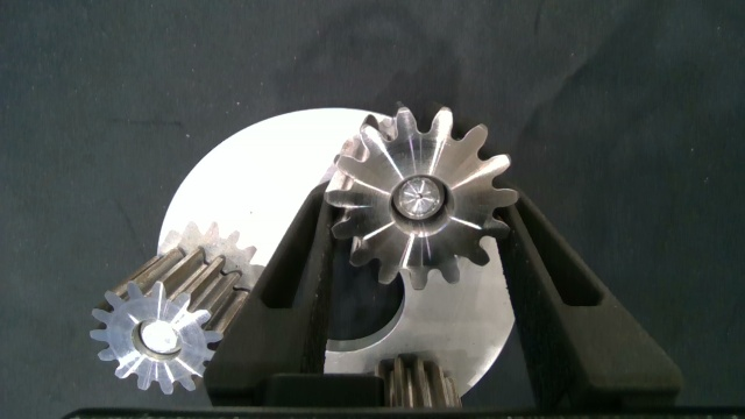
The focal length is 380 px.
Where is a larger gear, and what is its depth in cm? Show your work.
Location: (420, 199)
Opposite edges: (404, 107), (436, 269)
Size in pixels = sqrt((436 - 404)^2 + (269 - 107)^2) = 165 px
True size ≈ 4.4 cm
Depth = focal length * true size / size in pixels = 380 * 4.4 / 165 = 10.1 cm
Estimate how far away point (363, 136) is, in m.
0.101
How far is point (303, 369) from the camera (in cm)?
6.8
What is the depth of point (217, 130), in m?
0.132
